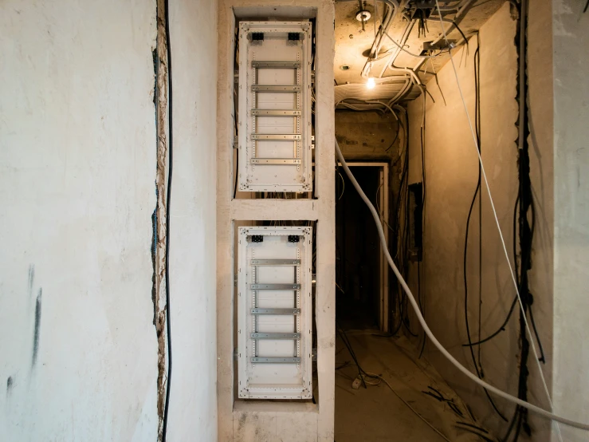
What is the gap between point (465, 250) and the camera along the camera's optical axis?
229cm

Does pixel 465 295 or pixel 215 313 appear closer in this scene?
pixel 215 313

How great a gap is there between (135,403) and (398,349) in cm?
335

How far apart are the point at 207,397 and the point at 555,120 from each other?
2.48m

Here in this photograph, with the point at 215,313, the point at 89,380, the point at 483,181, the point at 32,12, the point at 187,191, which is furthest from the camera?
the point at 483,181

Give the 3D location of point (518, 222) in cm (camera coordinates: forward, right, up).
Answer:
(164, 145, -1)

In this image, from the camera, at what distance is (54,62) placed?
1.63 ft

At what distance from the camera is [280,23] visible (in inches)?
65.6

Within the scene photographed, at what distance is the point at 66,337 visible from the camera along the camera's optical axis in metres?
0.52

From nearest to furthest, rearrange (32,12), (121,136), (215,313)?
(32,12) → (121,136) → (215,313)

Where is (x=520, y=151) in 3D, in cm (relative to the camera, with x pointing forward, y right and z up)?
(164, 145, 45)

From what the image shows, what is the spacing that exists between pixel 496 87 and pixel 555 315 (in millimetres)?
1585

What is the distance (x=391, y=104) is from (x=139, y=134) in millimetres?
3678

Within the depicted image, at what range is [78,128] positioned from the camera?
1.82 ft

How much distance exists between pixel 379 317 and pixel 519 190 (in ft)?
9.51

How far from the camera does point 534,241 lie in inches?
61.1

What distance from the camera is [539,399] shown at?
1489 mm

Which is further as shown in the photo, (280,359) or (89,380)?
(280,359)

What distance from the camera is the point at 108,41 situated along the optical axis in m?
0.64

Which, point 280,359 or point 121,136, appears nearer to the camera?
point 121,136

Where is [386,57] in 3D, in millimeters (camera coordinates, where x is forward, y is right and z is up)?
(2512, 905, 1617)

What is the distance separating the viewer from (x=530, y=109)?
1590 millimetres

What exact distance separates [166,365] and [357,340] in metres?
3.24
